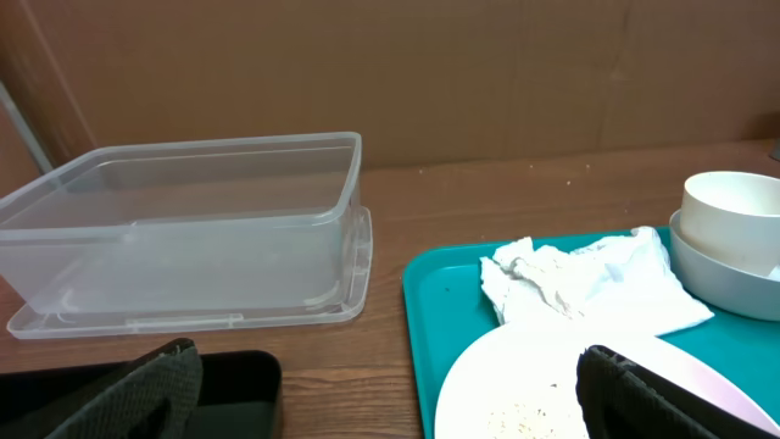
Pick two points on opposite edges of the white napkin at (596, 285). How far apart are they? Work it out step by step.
Real span ≈ 15.3 cm
Edges: (488, 296), (675, 278)
Apparent span = √((675 − 488)² + (296 − 278)²) = 188 px
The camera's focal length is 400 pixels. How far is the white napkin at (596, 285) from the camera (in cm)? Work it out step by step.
Distance from the camera = focal length × real span / apparent span = 400 × 15.3 / 188 = 32.6 cm
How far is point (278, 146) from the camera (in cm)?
43.8
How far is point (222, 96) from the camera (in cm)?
56.1
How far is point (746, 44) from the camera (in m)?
0.540
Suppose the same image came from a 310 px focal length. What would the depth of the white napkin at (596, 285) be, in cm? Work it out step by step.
Distance from the camera = focal length × real span / apparent span = 310 × 15.3 / 188 = 25.2 cm
